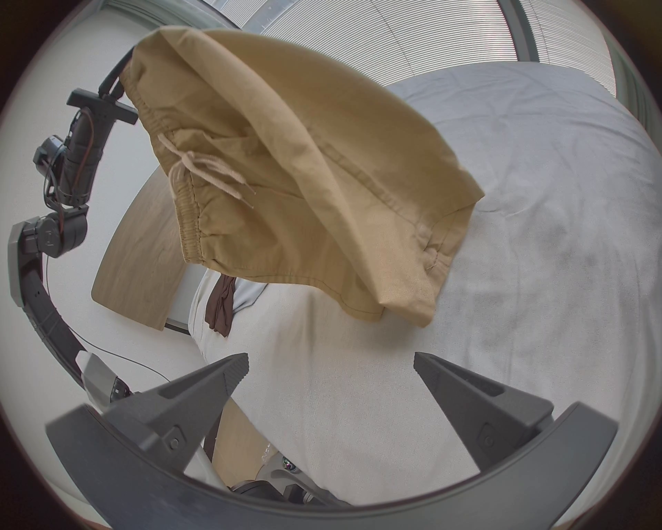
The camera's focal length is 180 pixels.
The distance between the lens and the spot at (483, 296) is 17 cm.
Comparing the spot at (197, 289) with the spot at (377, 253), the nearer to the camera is the spot at (377, 253).
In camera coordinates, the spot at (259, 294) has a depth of 43 cm.
